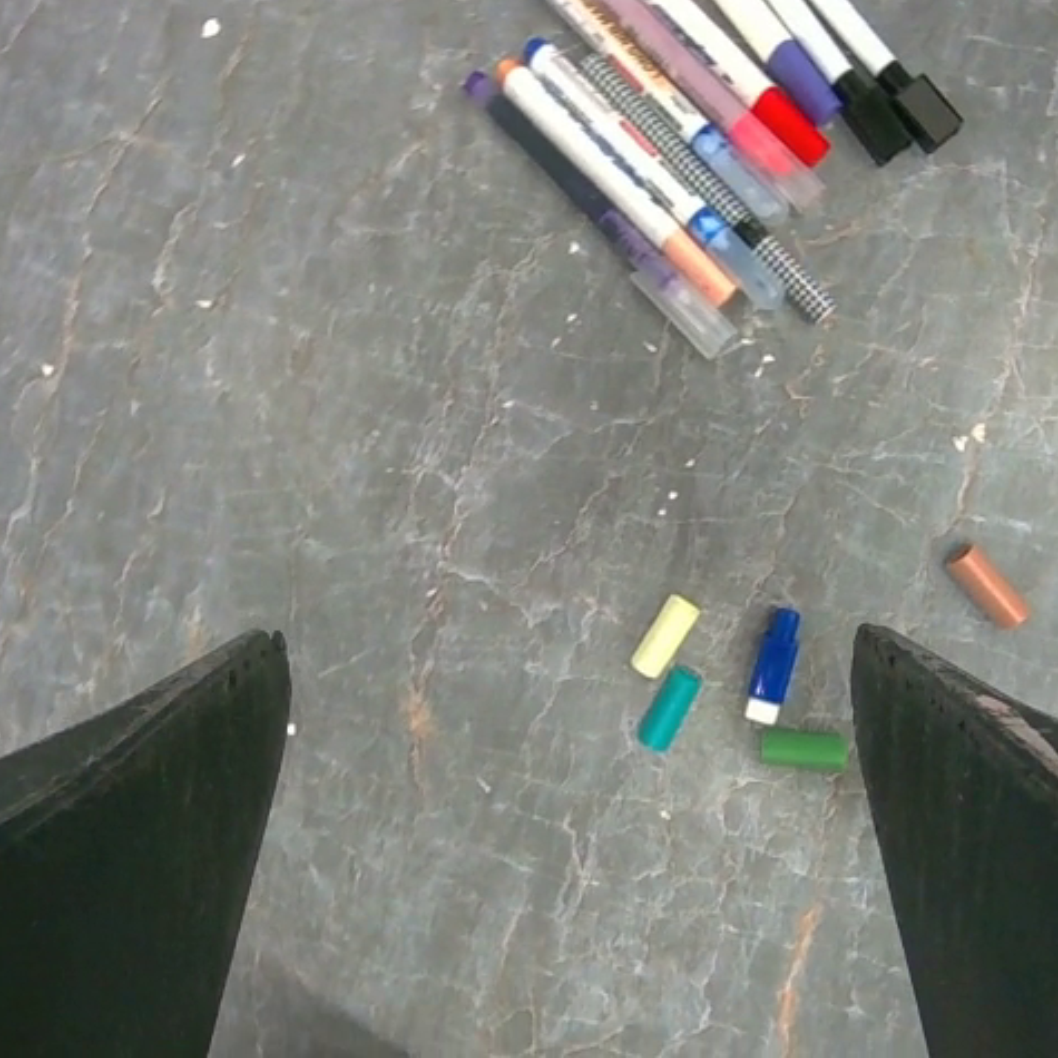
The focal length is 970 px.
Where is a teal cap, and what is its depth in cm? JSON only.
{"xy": [678, 691], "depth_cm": 35.6}
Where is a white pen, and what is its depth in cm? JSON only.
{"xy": [593, 112], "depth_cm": 34.9}
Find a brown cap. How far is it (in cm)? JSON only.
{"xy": [967, 566], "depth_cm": 33.3}
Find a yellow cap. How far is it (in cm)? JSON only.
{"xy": [678, 613], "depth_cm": 35.7}
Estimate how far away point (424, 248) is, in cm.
37.6
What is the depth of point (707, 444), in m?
0.358
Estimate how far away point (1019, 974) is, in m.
0.092
